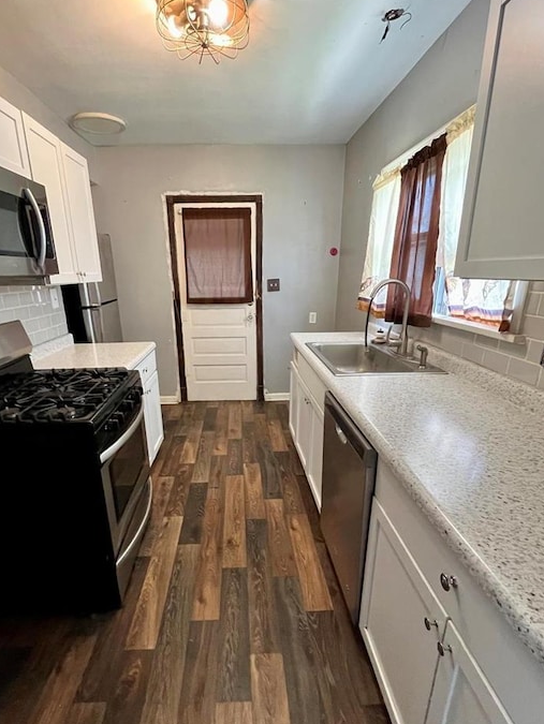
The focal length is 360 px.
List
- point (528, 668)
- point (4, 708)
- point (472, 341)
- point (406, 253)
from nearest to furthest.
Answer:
point (528, 668), point (4, 708), point (472, 341), point (406, 253)

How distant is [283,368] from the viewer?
4.08 metres

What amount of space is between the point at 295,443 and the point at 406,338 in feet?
3.93

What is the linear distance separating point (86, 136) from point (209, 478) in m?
3.08

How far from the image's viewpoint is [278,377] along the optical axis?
161 inches

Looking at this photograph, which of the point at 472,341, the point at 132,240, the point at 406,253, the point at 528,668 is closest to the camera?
the point at 528,668

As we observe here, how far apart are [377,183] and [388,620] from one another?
2.73m

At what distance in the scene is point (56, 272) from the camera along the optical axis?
6.01ft

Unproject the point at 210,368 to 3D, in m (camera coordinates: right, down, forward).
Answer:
(-0.70, 0.10, 4.01)

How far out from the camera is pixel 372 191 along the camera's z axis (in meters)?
3.01

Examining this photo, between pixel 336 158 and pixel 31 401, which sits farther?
pixel 336 158

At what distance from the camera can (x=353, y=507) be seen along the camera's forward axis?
133 centimetres

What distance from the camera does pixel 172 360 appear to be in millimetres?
3921

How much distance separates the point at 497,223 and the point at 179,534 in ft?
6.49

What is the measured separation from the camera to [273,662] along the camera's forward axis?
1.27m

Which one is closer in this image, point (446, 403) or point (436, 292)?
point (446, 403)

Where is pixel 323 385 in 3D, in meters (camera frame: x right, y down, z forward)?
(0.25, 0.14, 1.87)

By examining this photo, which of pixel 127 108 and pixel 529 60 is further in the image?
pixel 127 108

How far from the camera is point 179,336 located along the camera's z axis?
389 centimetres

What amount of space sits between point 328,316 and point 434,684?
3.49 m

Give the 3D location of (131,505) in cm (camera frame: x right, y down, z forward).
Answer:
(-67, 69, 162)

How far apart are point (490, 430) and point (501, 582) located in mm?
680

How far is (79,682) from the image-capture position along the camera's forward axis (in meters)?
1.16
